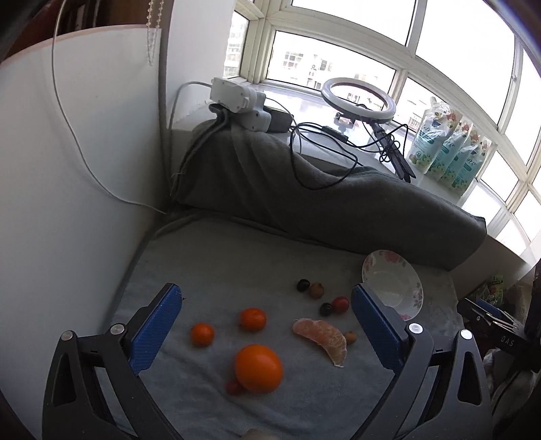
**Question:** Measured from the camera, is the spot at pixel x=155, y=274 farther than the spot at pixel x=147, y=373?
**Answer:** yes

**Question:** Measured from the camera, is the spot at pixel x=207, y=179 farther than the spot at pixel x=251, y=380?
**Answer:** yes

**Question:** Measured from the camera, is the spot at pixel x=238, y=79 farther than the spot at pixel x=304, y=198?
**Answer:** yes

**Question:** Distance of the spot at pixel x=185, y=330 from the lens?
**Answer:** 28.2 cm

